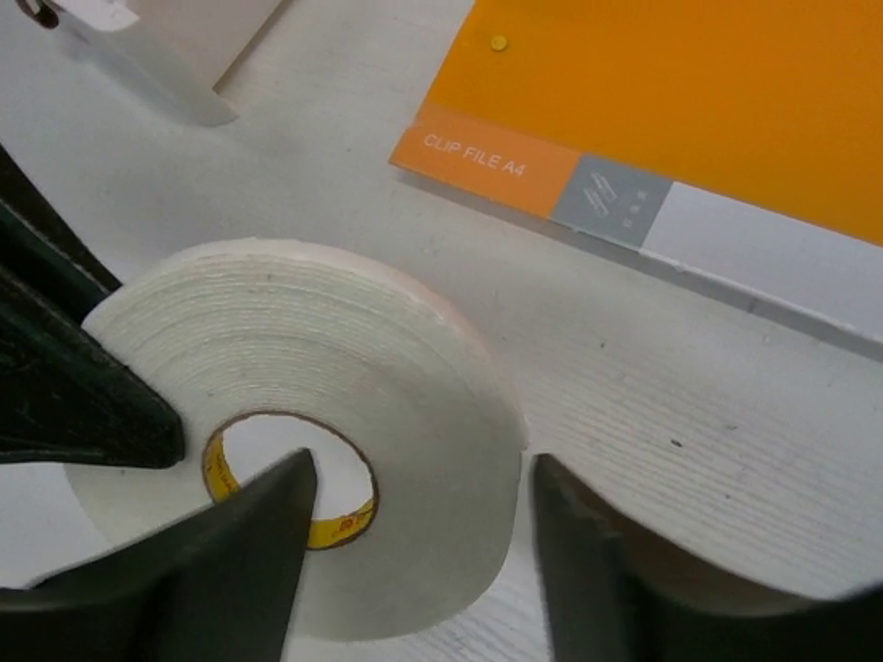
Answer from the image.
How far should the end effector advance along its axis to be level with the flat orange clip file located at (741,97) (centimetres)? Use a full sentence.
The approach depth from the fingertips to the flat orange clip file located at (741,97) is about 18.6 centimetres.
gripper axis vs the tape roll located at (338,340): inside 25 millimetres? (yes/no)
No.
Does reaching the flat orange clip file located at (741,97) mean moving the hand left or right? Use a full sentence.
The lateral correction needed for the flat orange clip file located at (741,97) is to the right.
